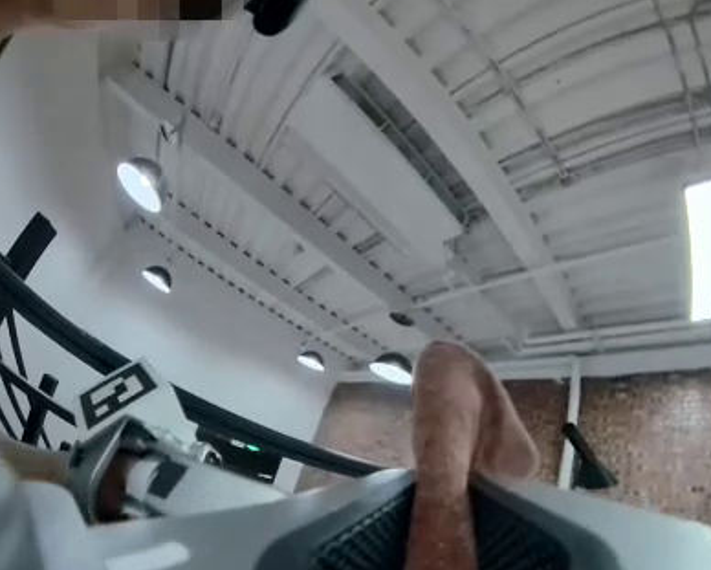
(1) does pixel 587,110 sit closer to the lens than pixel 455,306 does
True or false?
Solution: True
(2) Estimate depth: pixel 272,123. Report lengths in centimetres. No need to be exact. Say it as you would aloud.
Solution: Two hundred forty-six centimetres
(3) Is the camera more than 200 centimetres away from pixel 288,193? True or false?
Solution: True
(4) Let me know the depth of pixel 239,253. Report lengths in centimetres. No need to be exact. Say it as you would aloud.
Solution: Four hundred fifty-five centimetres
